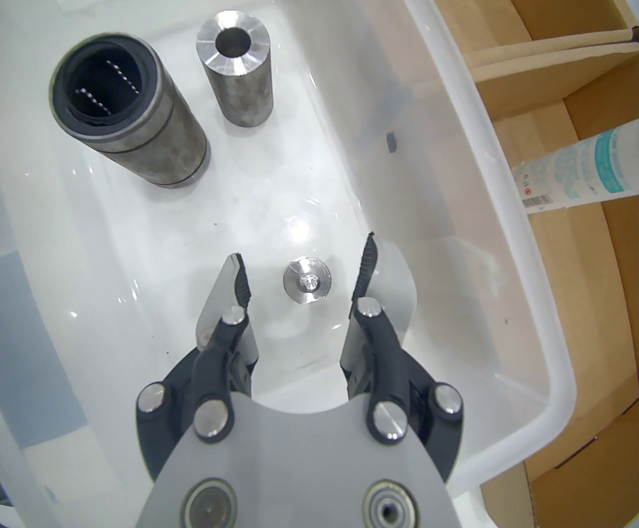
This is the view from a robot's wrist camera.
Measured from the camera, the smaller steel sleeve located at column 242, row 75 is 12.0 cm away.
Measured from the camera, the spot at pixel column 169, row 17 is 15.5 cm away.
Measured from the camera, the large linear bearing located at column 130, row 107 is 9.6 cm away.
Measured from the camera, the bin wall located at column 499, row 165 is 7.8 cm away.
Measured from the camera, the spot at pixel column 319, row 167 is 17.4 cm away.
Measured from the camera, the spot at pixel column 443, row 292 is 12.6 cm away.
